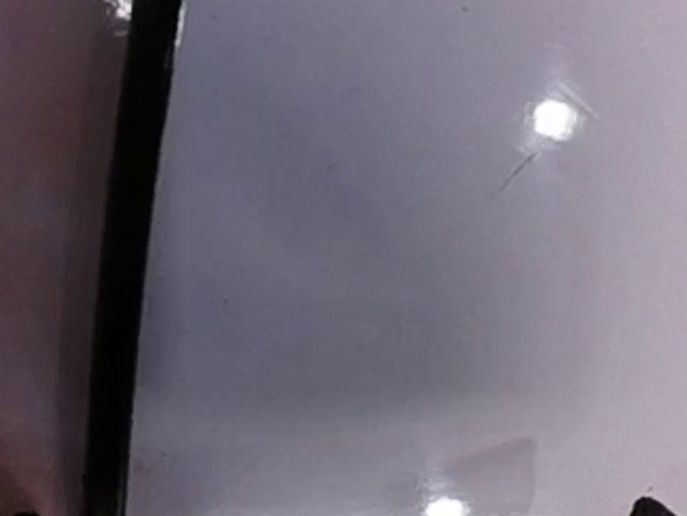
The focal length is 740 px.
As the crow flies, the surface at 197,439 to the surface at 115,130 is 4cm.
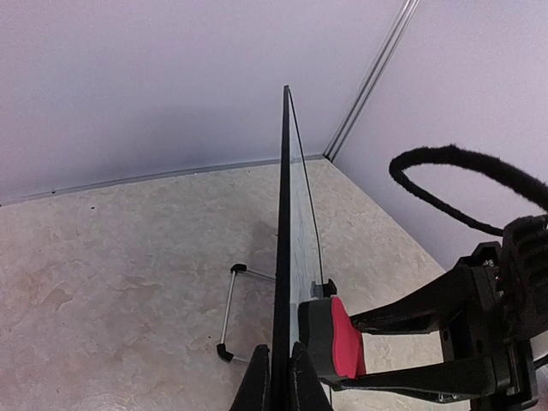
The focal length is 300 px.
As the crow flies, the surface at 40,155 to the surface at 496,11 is 103cm.
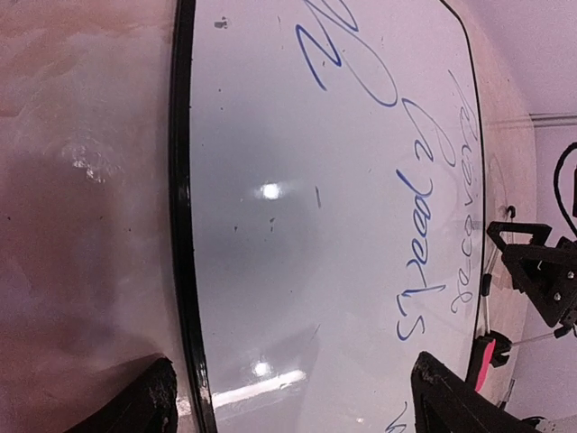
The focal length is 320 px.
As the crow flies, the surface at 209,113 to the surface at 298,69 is 5cm.
